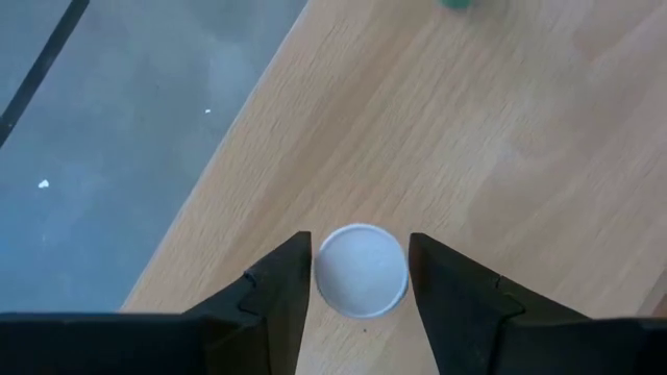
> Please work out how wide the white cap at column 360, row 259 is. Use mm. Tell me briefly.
Just about 26 millimetres.
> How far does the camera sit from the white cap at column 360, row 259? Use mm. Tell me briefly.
The depth is 96 millimetres.
